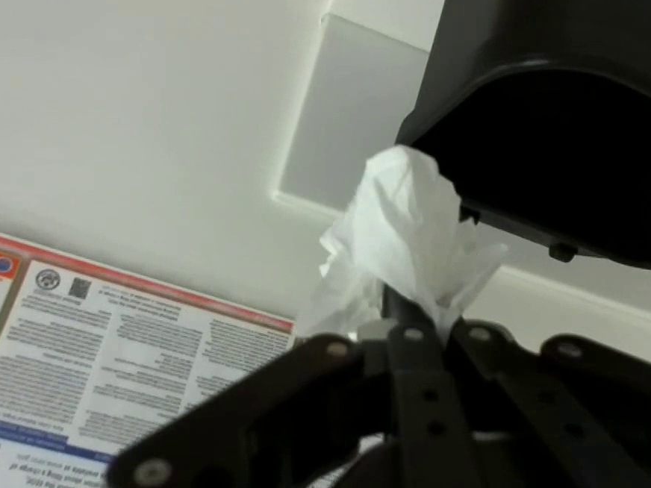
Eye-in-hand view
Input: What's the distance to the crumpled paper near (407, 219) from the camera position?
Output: approx. 16.2 cm
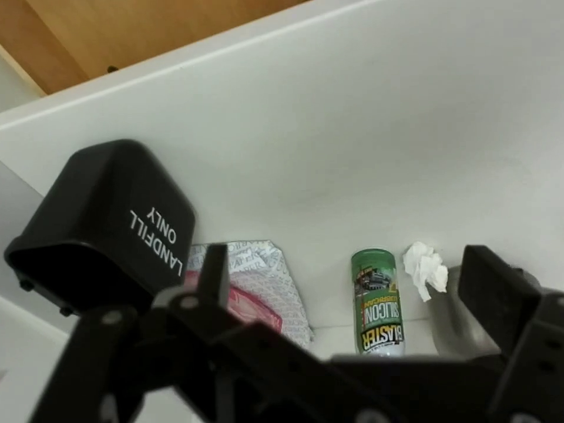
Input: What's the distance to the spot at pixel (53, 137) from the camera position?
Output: approx. 51.0 cm
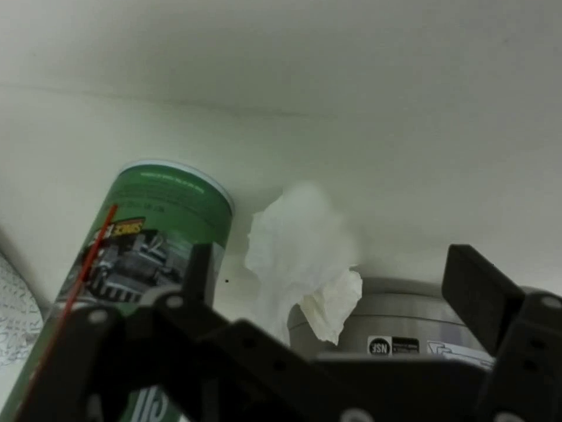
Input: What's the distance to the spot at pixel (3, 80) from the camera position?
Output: approx. 17.2 cm
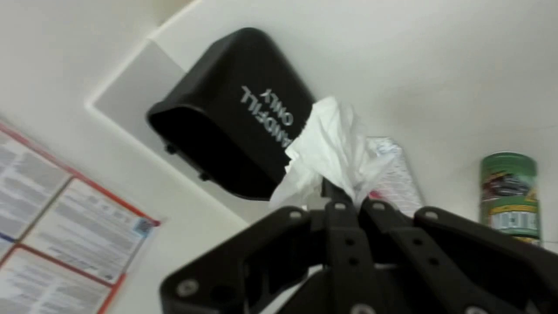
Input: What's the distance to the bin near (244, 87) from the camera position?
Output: approx. 37.1 cm
